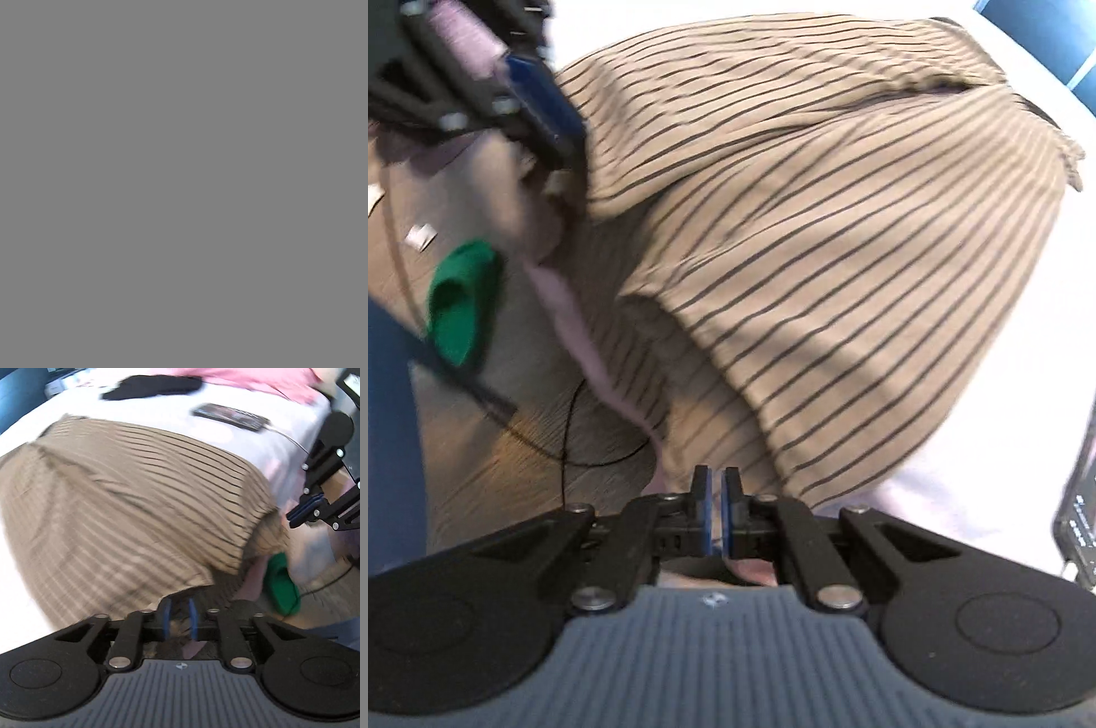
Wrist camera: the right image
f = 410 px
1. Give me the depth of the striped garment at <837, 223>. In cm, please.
approx. 19.0 centimeters
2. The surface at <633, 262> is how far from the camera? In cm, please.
approx. 22.7 centimeters
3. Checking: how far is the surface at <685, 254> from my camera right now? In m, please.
approx. 0.193 meters
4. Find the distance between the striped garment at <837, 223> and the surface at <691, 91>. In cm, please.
approx. 12.5 centimeters
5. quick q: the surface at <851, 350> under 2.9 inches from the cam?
no
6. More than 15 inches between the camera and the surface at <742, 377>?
no
